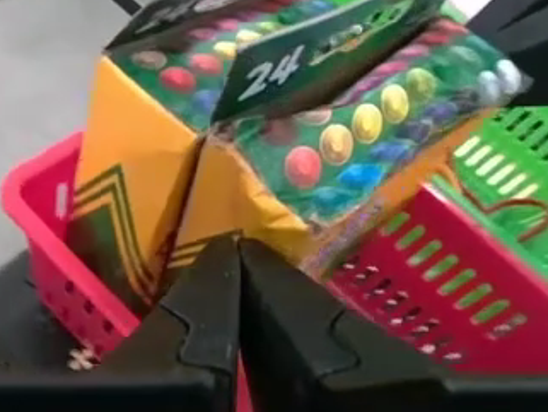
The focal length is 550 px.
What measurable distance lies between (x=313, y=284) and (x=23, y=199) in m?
0.077

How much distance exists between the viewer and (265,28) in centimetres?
13.0

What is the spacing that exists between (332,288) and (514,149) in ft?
0.405

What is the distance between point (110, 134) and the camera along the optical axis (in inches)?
4.45

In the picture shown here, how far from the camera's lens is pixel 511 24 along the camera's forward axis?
14.3 cm

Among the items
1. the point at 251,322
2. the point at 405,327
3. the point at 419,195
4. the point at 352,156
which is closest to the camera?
the point at 251,322

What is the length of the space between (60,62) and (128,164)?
157.6cm

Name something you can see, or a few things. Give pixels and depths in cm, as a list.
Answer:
- red basket (65, 260): 11.9 cm
- yellow-and-green crayon box (217, 149): 10.0 cm

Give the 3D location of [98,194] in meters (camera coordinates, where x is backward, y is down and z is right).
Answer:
(-0.123, -0.003, -0.041)

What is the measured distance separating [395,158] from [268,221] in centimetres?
3.0

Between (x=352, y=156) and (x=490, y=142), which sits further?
(x=490, y=142)

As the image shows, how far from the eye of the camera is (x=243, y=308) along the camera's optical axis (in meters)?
0.090

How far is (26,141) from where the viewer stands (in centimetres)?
132.3

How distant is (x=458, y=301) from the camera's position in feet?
0.672

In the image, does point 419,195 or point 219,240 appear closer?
point 219,240

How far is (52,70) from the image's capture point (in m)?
1.485

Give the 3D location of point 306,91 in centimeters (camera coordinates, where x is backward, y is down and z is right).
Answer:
(-11.7, -2.4, 0.6)

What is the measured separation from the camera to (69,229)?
0.135 meters
